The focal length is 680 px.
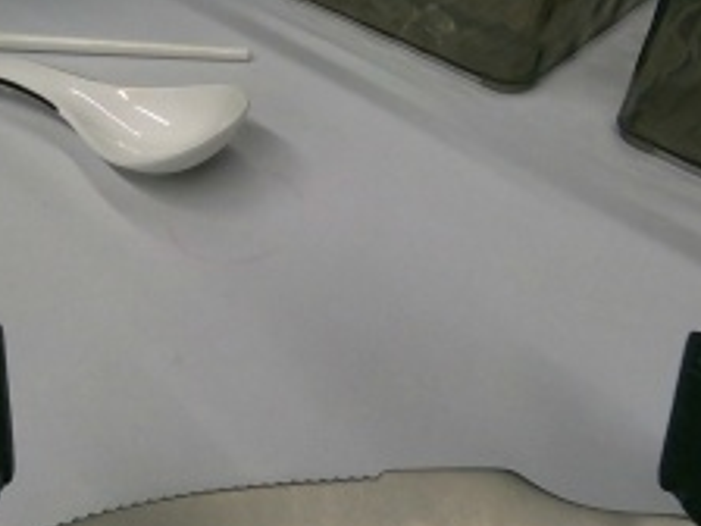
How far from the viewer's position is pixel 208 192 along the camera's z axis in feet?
0.661

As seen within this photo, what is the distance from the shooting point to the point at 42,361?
0.161 meters

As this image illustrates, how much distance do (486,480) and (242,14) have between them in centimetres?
20.6

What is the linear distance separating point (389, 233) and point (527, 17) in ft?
0.263

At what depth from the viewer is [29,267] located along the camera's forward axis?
18.2 cm

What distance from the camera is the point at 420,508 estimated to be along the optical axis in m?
0.136

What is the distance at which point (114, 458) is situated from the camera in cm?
14.4

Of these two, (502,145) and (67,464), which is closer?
(67,464)

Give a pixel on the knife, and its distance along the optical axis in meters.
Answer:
[386, 521], 0.134 meters

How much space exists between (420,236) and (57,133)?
128 mm

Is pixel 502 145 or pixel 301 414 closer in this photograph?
pixel 301 414

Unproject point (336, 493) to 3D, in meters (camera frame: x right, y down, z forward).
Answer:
(-0.003, 0.047, 0.138)

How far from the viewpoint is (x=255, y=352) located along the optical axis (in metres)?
0.163

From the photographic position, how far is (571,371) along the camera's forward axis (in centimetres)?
16.0

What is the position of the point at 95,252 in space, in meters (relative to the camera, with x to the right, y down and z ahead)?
(-0.072, -0.003, 0.186)

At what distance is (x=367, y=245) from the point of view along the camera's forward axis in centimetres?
18.6

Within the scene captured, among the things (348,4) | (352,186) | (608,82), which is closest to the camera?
(352,186)

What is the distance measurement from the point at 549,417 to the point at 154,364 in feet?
0.298
